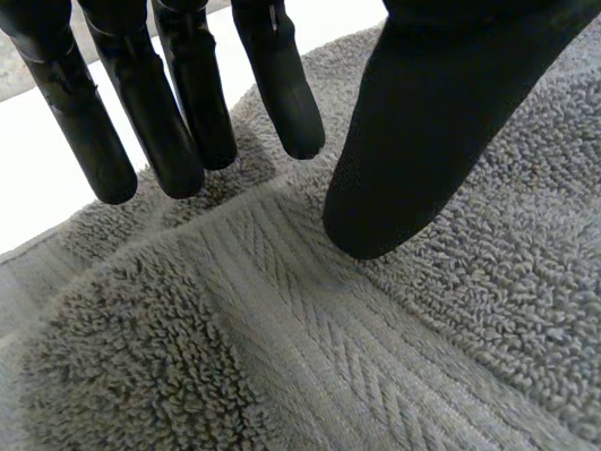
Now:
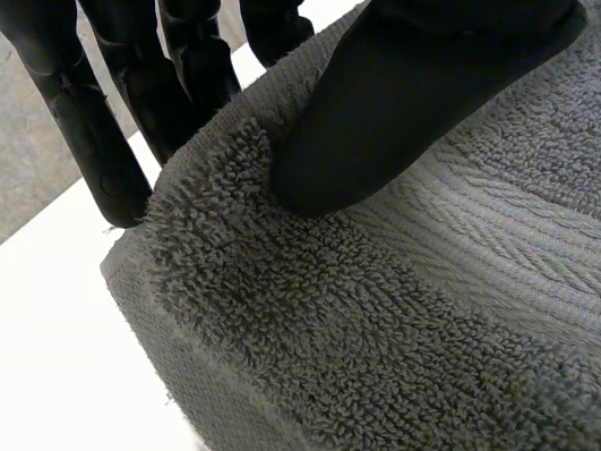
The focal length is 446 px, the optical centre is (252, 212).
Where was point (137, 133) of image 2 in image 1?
out of view
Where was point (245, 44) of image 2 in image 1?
hidden
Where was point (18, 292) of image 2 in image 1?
out of view
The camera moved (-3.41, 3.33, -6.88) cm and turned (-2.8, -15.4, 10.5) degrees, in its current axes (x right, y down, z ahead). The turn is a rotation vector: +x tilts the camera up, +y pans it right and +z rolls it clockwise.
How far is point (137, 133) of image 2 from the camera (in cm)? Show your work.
Match in image 1: out of view, so can't triangulate
Estimated depth ≈ 55.4 cm
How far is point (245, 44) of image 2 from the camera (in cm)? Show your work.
Match in image 1: hidden, so can't triangulate
Estimated depth ≈ 60.1 cm
